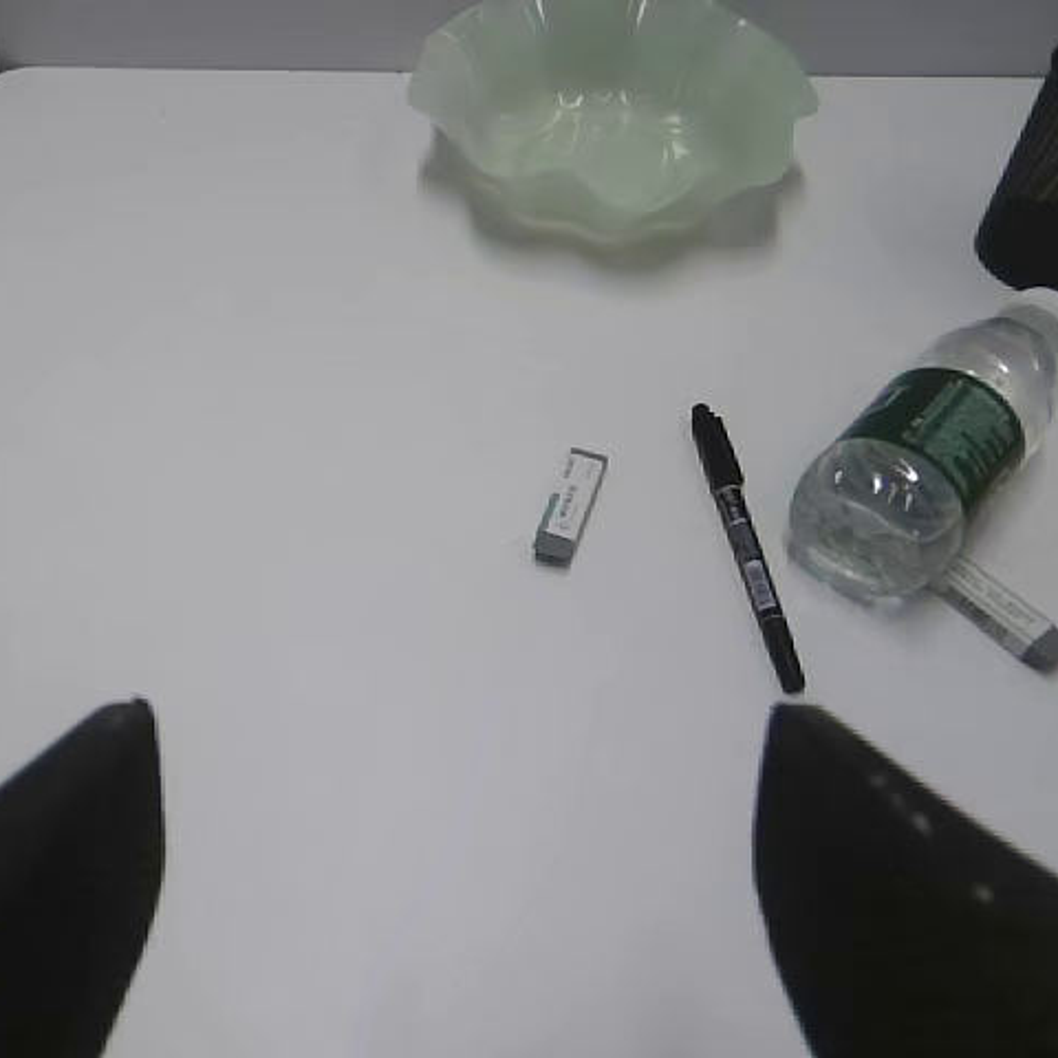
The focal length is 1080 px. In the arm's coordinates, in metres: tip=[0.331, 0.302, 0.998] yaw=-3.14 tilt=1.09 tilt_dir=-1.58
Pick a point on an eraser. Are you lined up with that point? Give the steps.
Eraser: at (578, 483)
Where the gripper would land, going straight down: below the image
Gap right in the image ≈ 0.061 m
Gap up in the image ≈ 0.240 m
Image right, in the arm's axes = (cos(yaw), sin(yaw)) = (cos(-3.14), sin(-3.14)) = (-1.000, -0.002)
Image up, in the arm's axes = (-sin(yaw), cos(yaw)) = (0.002, -1.000)
Move = gap right × image right + gap up × image up = 0.061 × (-1.000, -0.002) + 0.240 × (0.002, -1.000) = (-0.061, -0.240) m
New position = tip + move = (0.331, 0.302) + (-0.061, -0.240) = (0.270, 0.062) m
Length of the move = √((-0.061)² + (-0.240)²) = 0.248 m
Lined up (within 0.02 m)? 0.248 ≥ 0.02, so no
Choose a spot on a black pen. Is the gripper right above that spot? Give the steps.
Black pen: at (717, 452)
Where the gripper would land, going straight down: below the image
Gap right in the image ≈ 0.121 m
Gap up in the image ≈ 0.258 m
Image right, in the arm's axes = (cos(yaw), sin(yaw)) = (cos(-3.14), sin(-3.14)) = (-1.000, -0.002)
Image up, in the arm's axes = (-sin(yaw), cos(yaw)) = (0.002, -1.000)
Move = gap right × image right + gap up × image up = 0.121 × (-1.000, -0.002) + 0.258 × (0.002, -1.000) = (-0.120, -0.258) m
New position = tip + move = (0.331, 0.302) + (-0.120, -0.258) = (0.211, 0.044) m
Length of the move = √((-0.120)² + (-0.258)²) = 0.285 m
Lined up (within 0.02 m)? 0.285 ≥ 0.02, so no
